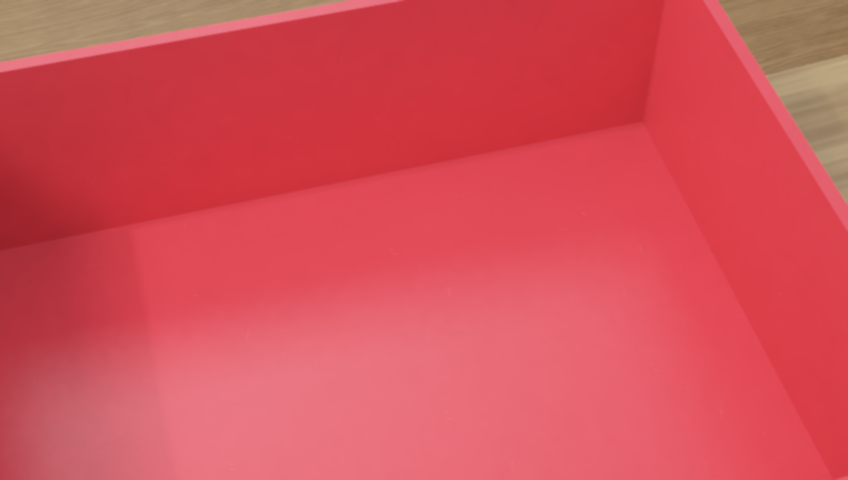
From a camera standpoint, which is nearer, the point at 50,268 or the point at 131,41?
the point at 131,41

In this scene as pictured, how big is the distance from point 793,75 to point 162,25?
1.355 metres

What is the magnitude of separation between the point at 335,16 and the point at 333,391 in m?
0.117

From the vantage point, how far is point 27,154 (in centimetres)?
42.4

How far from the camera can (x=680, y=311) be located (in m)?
0.438

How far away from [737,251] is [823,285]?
56mm

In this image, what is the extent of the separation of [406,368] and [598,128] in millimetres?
126

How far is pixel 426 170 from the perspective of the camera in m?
0.478

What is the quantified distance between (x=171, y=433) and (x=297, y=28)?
0.131 metres

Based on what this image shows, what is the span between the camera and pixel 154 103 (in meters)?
0.422

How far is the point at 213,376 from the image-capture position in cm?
42.1

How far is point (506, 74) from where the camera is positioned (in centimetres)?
45.5

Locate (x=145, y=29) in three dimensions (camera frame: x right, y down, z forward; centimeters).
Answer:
(-36.6, -27.7, 175.5)

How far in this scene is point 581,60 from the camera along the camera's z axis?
1.510ft

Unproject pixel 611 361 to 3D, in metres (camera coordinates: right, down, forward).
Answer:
(0.060, 0.039, 0.425)

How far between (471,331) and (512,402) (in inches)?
1.17

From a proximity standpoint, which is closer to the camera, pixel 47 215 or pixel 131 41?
pixel 131 41

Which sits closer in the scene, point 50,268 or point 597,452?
point 597,452

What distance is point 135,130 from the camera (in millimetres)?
429

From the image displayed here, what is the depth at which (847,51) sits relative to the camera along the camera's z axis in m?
1.731

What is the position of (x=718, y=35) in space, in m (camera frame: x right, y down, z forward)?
(0.091, -0.063, 0.413)
